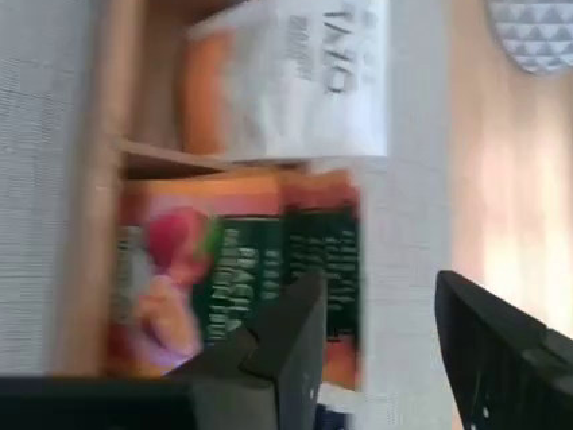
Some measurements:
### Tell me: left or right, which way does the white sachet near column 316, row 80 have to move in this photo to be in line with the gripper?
right

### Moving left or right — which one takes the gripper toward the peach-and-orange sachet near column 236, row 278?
left

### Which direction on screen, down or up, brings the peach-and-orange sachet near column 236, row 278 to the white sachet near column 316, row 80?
up

